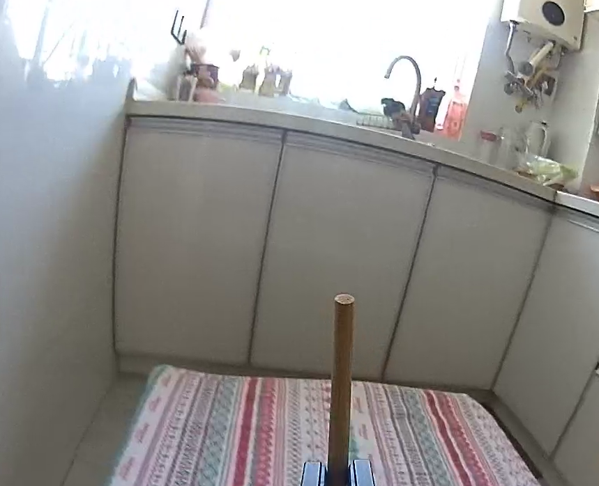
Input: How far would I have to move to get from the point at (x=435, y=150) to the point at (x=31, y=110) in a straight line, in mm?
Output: 928 millimeters
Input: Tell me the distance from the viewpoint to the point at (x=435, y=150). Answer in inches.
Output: 43 inches
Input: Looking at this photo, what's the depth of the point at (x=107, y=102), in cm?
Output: 87 centimeters
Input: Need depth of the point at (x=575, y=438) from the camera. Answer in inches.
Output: 33 inches
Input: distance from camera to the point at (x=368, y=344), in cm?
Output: 121 centimeters
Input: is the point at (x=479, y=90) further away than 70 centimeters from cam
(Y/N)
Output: Y
